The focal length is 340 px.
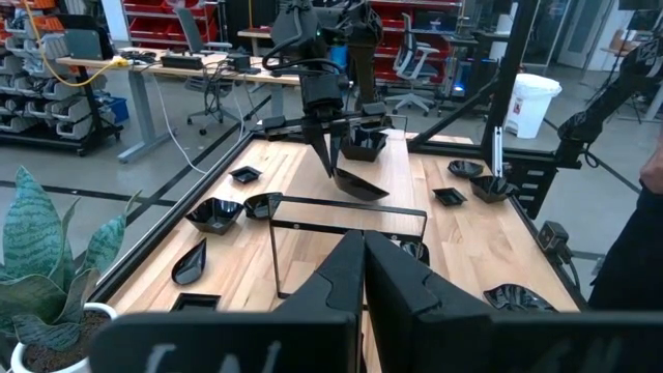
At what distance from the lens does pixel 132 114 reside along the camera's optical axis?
340.7 centimetres

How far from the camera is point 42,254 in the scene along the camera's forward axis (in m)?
0.334

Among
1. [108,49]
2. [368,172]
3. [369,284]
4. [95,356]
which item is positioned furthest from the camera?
[108,49]

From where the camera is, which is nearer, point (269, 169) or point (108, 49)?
point (269, 169)

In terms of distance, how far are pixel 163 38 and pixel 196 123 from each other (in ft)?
6.338

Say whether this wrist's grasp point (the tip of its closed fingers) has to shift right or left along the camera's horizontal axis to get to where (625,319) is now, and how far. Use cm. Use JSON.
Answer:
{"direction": "right", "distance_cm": 2.0}

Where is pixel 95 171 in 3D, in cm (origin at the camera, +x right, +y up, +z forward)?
(-180.1, 14.1, 250.9)

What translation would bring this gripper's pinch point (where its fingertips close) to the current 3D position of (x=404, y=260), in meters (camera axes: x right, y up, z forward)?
(0.007, 0.002, -0.028)

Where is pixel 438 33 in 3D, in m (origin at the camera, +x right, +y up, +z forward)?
(1.222, 1.838, 3.920)

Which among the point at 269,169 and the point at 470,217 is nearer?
the point at 470,217

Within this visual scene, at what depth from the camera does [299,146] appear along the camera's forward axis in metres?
1.039

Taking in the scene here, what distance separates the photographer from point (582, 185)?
2.765 m

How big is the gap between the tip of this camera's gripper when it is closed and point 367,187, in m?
0.376

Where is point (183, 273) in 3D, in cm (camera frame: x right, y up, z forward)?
(-24.3, -13.4, 53.9)

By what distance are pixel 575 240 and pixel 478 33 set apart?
246.4 cm

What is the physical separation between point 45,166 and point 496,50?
4.500 meters

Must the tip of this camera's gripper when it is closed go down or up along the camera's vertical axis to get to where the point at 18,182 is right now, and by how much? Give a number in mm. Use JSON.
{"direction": "up", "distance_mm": 26}

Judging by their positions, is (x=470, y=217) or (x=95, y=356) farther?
(x=470, y=217)

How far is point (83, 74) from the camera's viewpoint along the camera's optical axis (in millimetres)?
2556

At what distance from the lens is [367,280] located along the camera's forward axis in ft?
0.314

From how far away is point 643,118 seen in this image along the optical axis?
4.338m

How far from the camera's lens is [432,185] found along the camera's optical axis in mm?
861

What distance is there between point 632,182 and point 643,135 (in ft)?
5.438

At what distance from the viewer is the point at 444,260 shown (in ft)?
2.018

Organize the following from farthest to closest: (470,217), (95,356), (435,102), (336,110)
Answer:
1. (435,102)
2. (470,217)
3. (336,110)
4. (95,356)

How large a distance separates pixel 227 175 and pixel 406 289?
834 mm

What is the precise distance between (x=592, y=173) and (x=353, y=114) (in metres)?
3.364
